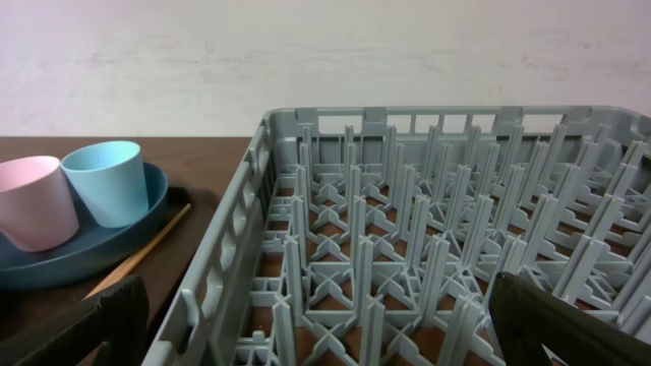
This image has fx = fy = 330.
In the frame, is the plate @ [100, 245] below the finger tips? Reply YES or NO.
NO.

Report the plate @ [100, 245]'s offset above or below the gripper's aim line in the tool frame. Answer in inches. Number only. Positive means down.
4.3

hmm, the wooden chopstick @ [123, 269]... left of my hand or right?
left

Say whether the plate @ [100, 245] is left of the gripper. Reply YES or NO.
YES.

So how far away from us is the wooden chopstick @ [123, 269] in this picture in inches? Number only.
12.8

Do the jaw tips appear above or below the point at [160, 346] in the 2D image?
Above.

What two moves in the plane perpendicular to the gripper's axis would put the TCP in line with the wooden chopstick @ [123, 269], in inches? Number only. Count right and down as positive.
[-7.8, 5.6]

